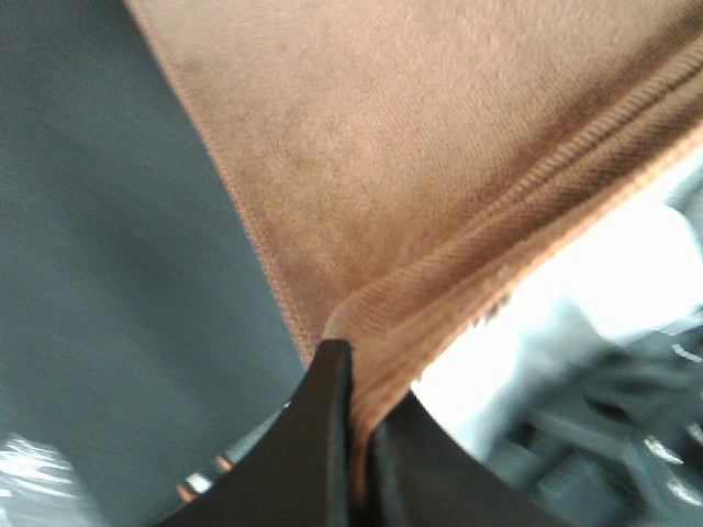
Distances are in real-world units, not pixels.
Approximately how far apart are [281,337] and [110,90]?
0.523 ft

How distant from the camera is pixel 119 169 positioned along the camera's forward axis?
28.0 cm

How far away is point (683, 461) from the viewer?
349mm

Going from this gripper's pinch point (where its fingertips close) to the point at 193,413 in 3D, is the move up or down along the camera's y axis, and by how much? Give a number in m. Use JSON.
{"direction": "down", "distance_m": 0.067}

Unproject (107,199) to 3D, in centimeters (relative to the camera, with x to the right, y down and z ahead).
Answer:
(-12.5, -2.1, 28.0)

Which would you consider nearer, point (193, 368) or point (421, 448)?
point (421, 448)

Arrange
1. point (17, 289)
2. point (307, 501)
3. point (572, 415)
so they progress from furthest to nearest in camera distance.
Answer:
point (572, 415) > point (17, 289) > point (307, 501)

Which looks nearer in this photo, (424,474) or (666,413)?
(424,474)

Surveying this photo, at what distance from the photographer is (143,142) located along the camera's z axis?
0.28 m

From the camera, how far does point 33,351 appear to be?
11.15 inches

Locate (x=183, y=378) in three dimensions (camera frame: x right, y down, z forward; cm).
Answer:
(-9.2, 7.7, 30.4)

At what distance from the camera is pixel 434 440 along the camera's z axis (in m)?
0.08

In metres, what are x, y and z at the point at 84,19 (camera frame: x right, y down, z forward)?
(-0.129, -0.107, 0.266)

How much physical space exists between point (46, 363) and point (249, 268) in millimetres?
115

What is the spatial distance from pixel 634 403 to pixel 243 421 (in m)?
0.28

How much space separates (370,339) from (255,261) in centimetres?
20.1

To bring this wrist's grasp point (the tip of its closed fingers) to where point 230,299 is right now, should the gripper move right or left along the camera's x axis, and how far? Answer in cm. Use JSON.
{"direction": "left", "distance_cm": 6.7}

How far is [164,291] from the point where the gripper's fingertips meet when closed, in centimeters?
20.0

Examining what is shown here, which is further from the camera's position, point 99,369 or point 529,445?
point 529,445

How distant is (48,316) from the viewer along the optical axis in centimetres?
28.2

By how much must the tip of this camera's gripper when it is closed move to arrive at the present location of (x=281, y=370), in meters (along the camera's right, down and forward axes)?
(-0.040, 0.045, 0.197)

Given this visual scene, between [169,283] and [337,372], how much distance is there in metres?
0.22

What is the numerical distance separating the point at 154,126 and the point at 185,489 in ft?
0.67

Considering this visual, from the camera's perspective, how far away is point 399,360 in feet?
0.32

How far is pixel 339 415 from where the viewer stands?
0.09 m

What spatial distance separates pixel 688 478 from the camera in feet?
1.15

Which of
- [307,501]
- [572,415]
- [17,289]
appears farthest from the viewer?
[572,415]
